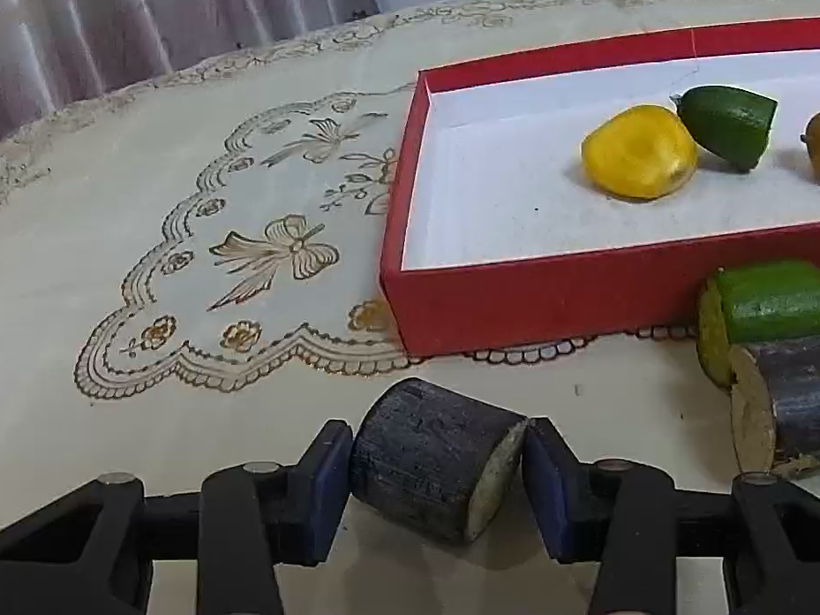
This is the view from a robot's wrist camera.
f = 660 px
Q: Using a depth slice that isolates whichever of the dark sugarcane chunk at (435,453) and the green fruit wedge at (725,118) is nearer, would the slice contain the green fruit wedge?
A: no
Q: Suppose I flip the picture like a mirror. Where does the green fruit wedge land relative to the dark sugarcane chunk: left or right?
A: left
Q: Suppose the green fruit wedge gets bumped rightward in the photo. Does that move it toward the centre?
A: no
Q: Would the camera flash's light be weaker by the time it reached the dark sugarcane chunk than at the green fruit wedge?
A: no
